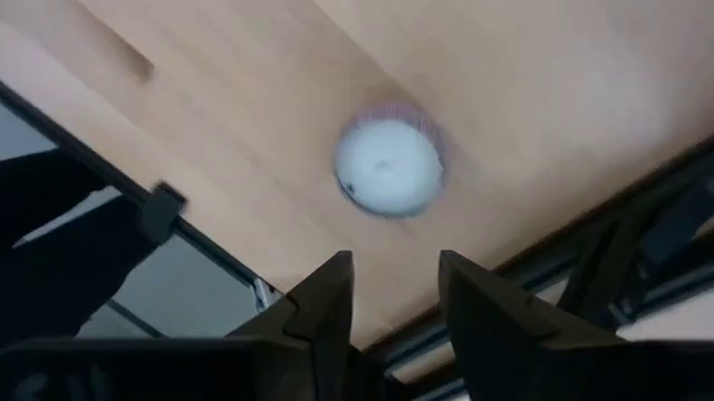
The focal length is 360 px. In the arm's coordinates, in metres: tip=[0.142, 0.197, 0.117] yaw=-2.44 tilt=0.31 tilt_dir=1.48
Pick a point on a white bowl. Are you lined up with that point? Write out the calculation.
White bowl: at (389, 166)
Going straight down, the gripper lands at: (419, 144)
Gap right in the picture ≈ -0.014 m
Gap up in the picture ≈ -0.013 m
Picture right, in the arm's axes = (cos(yaw), sin(yaw)) = (cos(-2.44), sin(-2.44)) = (-0.764, -0.645)
Picture up, in the arm's axes = (-sin(yaw), cos(yaw)) = (0.645, -0.764)
Move = gap right · picture right + gap up · picture up = -0.014 · (-0.764, -0.645) + (-0.013) · (0.645, -0.764) = (0.002, 0.019) m
New position = tip + move = (0.142, 0.197) + (0.002, 0.019) = (0.144, 0.216) m
Distance to move = √(0.002² + 0.019²) = 0.019 m
Lined up (within 0.02 m)? 0.019 < 0.02, so yes
